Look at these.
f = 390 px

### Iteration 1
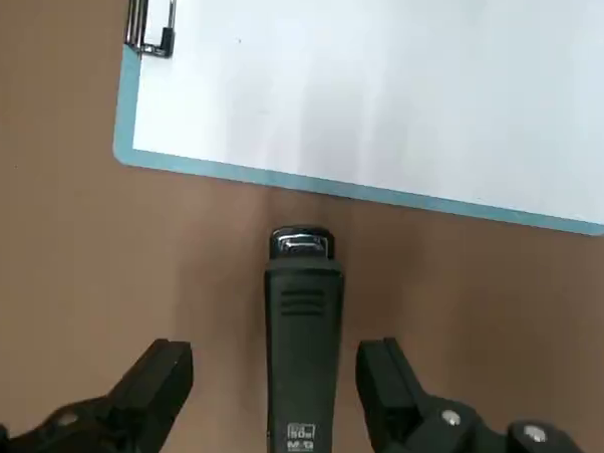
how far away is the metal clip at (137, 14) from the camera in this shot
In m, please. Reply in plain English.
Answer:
0.216m or so.
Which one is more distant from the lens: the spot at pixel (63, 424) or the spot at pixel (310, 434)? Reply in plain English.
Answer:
The spot at pixel (310, 434) sits farther back.
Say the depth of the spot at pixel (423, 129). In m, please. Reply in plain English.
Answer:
Around 0.231m.
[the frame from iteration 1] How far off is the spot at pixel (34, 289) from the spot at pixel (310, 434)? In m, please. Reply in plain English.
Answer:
My estimate is 0.187m.
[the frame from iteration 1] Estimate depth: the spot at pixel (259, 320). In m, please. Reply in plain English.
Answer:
I'd say 0.243m.

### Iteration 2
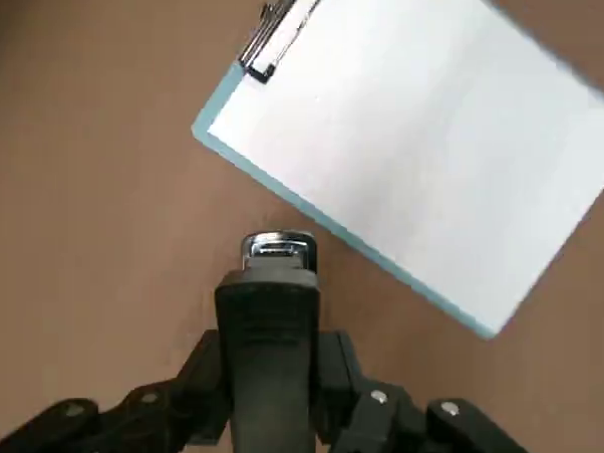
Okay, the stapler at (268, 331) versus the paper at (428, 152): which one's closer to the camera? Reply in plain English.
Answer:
Going with the stapler.

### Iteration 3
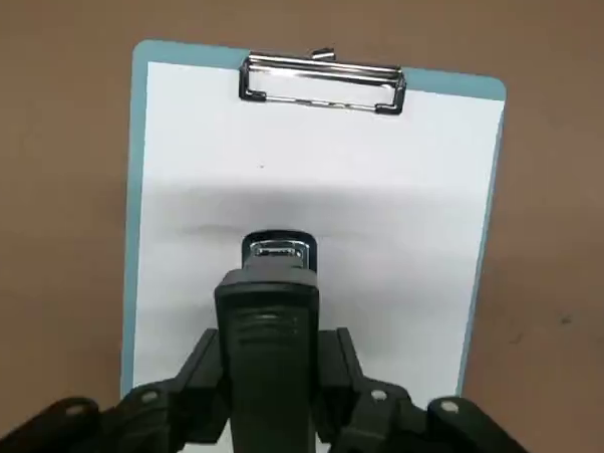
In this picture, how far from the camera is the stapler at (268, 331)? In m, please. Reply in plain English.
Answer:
The camera is 0.115m from the stapler at (268, 331).
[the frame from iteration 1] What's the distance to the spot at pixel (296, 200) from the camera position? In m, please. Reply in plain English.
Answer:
About 0.235m from the camera.
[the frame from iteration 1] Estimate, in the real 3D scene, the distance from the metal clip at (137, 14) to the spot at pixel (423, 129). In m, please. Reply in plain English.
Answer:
It's about 0.176m.

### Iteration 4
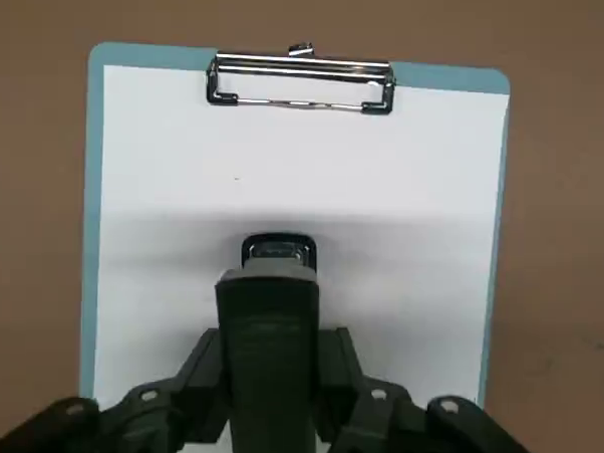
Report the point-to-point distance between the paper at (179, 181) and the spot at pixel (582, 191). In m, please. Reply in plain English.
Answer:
I get 0.219m.
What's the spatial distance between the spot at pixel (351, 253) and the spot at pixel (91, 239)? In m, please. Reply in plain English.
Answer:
0.138m
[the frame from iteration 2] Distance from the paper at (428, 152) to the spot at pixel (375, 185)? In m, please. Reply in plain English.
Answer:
Around 0.051m, point to point.
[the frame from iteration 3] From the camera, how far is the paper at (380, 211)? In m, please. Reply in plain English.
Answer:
Close to 0.238m.
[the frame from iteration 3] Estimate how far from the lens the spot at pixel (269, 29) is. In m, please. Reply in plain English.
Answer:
The camera is 0.224m from the spot at pixel (269, 29).
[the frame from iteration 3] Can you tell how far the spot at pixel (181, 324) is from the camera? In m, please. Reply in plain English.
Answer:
0.243m.
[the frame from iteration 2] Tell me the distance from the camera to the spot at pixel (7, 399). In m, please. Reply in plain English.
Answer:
That's 0.313m.
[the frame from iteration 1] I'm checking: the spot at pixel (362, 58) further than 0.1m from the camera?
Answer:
Yep
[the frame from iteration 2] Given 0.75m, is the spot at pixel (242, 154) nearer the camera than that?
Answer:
Yep
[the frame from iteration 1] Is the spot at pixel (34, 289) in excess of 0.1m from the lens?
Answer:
Yep
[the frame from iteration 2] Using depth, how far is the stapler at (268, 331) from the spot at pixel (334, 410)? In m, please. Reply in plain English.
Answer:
Straight line: 0.028m.
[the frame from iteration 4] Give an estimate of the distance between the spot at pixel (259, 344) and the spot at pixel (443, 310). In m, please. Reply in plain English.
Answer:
Looks like 0.132m.
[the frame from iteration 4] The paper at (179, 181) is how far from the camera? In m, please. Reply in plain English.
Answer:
Somewhere near 0.203m.
